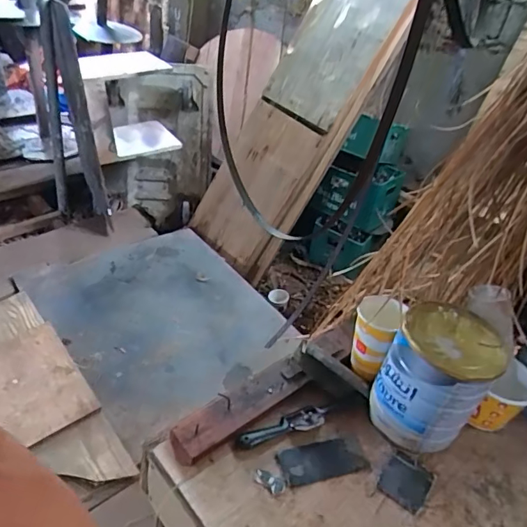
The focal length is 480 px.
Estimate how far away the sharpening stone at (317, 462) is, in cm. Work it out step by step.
Endpoints: (280, 471), (360, 451)
Physical span ≈ 10.4 cm
Span in pixels = √((360 − 280)² + (471 − 451)²) = 82 px
Distance from the camera = focal length × physical span ÷ span in pixels = 480 × 10.4 ÷ 82 = 60.9 cm
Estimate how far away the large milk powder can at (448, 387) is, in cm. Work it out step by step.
Endpoints: (475, 315), (385, 437)
Physical span ≈ 19.8 cm
Span in pixels = √((475 − 385)² + (437 − 315)²) = 152 px
Distance from the camera = focal length × physical span ÷ span in pixels = 480 × 19.8 ÷ 152 = 62.5 cm
